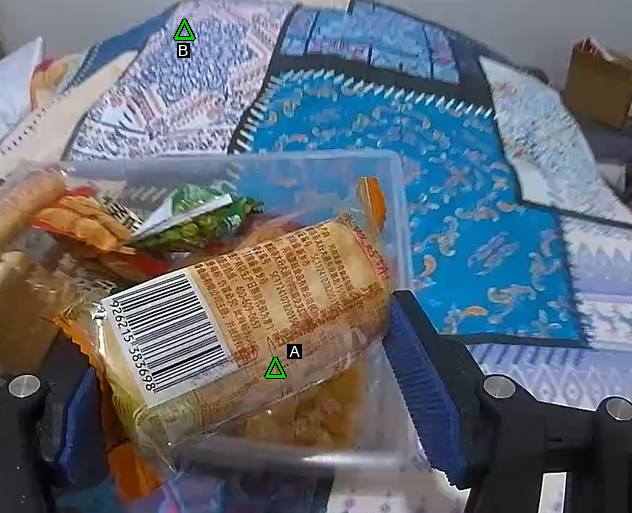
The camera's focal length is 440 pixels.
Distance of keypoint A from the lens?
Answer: Estimated at 10 cm.
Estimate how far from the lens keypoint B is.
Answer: I'd say 45 cm.
